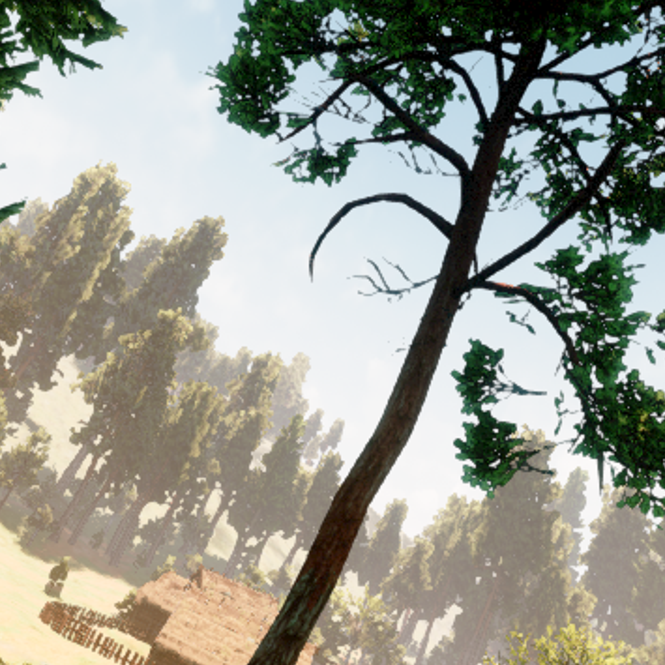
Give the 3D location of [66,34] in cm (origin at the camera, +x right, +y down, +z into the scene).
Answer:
(-632, -702, 1379)

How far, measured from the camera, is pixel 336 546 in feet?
28.6

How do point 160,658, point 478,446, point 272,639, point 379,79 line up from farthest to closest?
point 160,658, point 379,79, point 478,446, point 272,639

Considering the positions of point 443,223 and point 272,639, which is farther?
point 443,223

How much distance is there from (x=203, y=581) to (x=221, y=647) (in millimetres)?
20149

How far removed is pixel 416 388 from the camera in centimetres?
965

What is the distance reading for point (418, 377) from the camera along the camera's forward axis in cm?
973

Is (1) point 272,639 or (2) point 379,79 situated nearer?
(1) point 272,639

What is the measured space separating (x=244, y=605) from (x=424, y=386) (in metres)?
69.5

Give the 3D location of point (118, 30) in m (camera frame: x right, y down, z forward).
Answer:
(-4.69, -6.55, 12.79)

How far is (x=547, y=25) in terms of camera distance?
8434 millimetres

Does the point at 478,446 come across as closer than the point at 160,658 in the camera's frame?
Yes

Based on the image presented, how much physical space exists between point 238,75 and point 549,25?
4528 millimetres

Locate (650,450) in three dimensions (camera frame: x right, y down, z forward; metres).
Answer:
(4.61, 1.73, 9.09)

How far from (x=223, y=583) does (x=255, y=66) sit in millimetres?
70874

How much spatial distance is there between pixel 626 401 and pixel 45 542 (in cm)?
8271

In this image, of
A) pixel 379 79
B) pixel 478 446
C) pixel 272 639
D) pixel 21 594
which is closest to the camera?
pixel 272 639

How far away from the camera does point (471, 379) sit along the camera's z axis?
11143 millimetres

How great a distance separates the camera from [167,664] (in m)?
47.2

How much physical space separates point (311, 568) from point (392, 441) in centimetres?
222

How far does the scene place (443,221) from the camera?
10.9m

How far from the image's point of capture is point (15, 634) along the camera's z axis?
109 ft

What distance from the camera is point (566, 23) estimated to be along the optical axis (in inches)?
326
